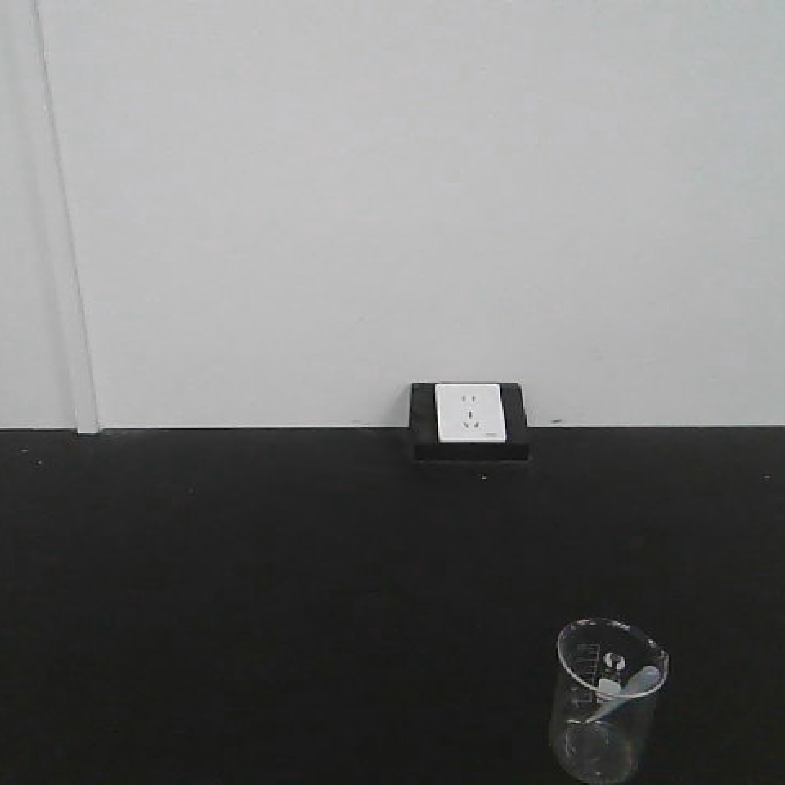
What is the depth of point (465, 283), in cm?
101.8
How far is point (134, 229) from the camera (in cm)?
98.7
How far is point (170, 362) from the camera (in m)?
1.060
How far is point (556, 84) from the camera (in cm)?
92.9
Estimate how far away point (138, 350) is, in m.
1.054
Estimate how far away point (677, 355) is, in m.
1.078
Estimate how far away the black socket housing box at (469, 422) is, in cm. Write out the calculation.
Edges: (469, 381), (469, 462)
Real size ≈ 10.8 cm
Size in pixels = 462 - 381 = 81 px
Focal length ≈ 820 px
Depth = focal length × real size / size in pixels = 820 × 10.8 / 81 = 109.3 cm
